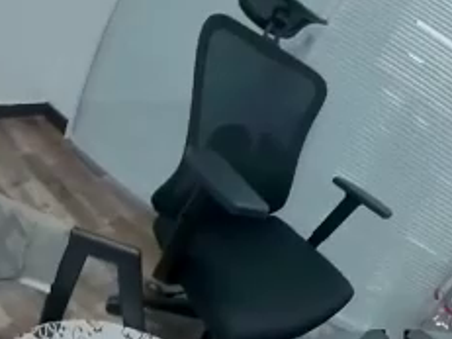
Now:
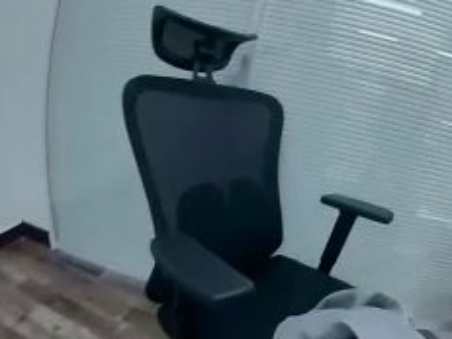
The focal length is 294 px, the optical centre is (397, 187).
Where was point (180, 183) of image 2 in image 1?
[221, 116]
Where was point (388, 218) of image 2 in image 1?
[387, 215]
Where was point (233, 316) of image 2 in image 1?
[219, 248]
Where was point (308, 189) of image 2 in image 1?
[321, 171]
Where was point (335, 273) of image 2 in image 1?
[322, 250]
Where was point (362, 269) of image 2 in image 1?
[344, 259]
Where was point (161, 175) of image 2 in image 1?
[207, 103]
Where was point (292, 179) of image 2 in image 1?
[311, 157]
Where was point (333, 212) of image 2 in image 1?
[339, 194]
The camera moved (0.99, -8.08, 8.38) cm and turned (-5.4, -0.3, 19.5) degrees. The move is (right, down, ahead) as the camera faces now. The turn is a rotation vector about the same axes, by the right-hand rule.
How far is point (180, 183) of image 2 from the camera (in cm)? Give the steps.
Same point in image 1: (221, 116)
Lens distortion: too large to triangulate
Depth by eye ≈ 68.4 cm
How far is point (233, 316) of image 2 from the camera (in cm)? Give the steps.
Same point in image 1: (219, 248)
Lens distortion: too large to triangulate
Depth by eye ≈ 67.3 cm
